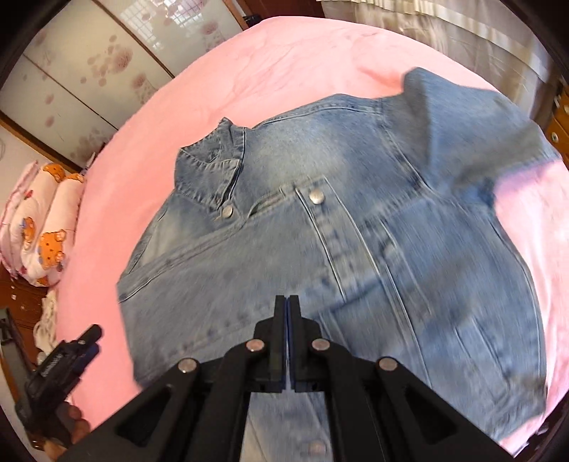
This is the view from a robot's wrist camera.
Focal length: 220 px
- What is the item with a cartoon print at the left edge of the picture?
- It looks like a pillow or folded bedding in pale fabric with orange cartoon animals on it.
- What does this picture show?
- It shows a denim jacket or shirt spread out on a pink sheet, seen from above with black gripper parts in front of it.
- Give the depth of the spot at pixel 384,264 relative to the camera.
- 7.1 in
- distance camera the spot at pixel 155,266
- 11.6 in
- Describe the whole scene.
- A blue denim garment with metal buttons is laid out on a pink sheet, with one sleeve stretched toward the upper right and the front partly folded over. Black gripper parts reach in from the bottom, and another dark robotic arm or gripper is at the lower left. Pale panels with a floral pattern, printed bedding and a light curtain are around the edges.
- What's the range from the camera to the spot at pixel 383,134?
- 8.6 in
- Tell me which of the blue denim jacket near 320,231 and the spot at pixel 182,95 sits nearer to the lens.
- The blue denim jacket near 320,231
